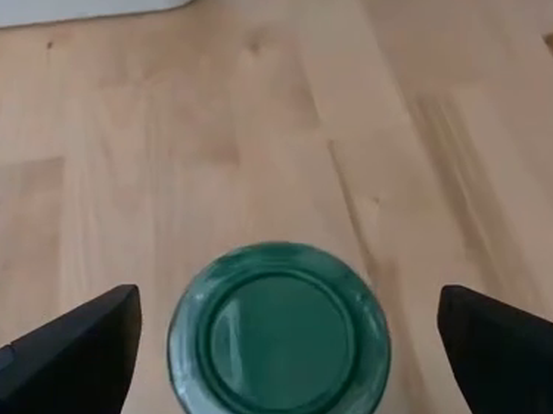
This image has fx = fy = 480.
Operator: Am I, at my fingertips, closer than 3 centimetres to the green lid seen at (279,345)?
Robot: Yes.
